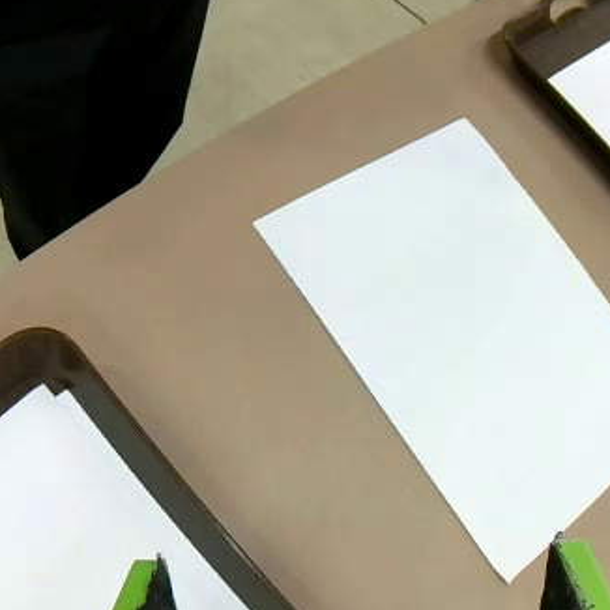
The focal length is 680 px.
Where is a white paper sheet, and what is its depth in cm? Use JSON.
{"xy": [468, 319], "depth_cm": 47.0}
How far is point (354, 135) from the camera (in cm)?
49.3
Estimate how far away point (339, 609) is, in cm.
39.0
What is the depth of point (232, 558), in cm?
36.4
